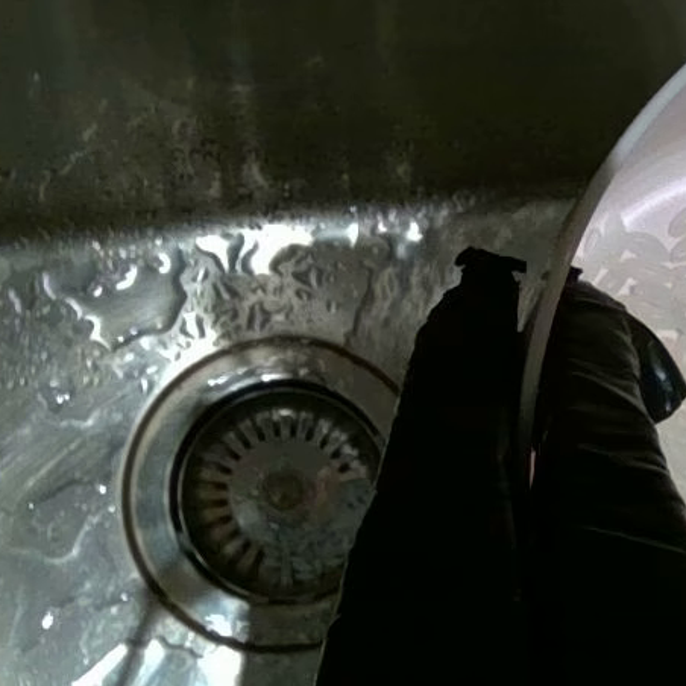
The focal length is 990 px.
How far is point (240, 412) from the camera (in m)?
0.384
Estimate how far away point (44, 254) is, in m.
0.381
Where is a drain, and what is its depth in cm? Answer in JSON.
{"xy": [255, 443], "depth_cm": 38.3}
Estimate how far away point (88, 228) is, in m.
0.378
